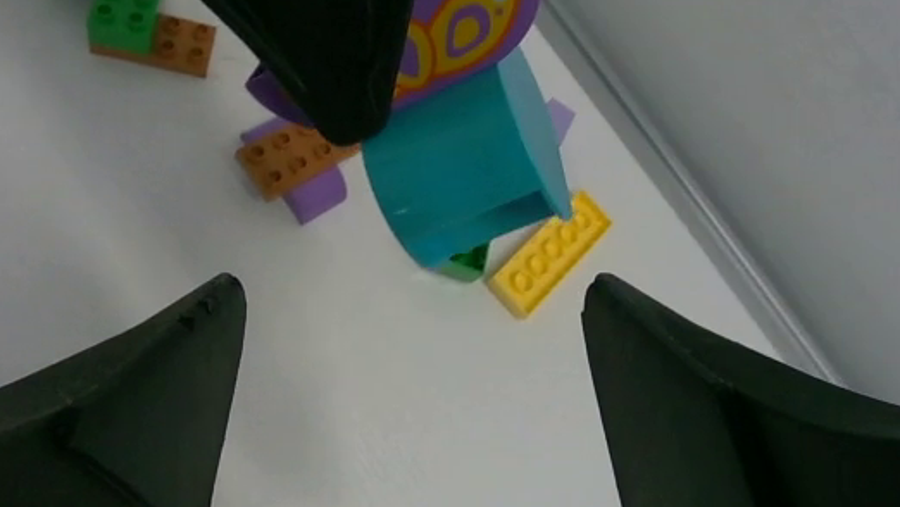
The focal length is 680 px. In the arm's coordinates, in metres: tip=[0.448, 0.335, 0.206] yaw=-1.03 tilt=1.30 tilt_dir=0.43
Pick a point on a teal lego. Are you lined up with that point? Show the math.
Teal lego: at (466, 168)
Where the gripper would land, going straight down: (264, 416)
Error right in the picture ≈ 0.001 m
Error up in the picture ≈ 0.017 m
Picture right, in the arm's axes = (cos(yaw), sin(yaw)) = (cos(-1.03), sin(-1.03)) = (0.515, -0.857)
Picture up, in the arm's axes = (-sin(yaw), cos(yaw)) = (0.857, 0.515)
Move = error right · picture right + error up · picture up = 0.001 · (0.515, -0.857) + 0.017 · (0.857, 0.515) = (0.015, 0.008) m
Goal = tip + move = (0.448, 0.335) + (0.015, 0.008) = (0.463, 0.343) m
Length of the move = √(0.015² + 0.008²) = 0.017 m
Lined up (within 0.02 m)? 0.017 < 0.02, so yes
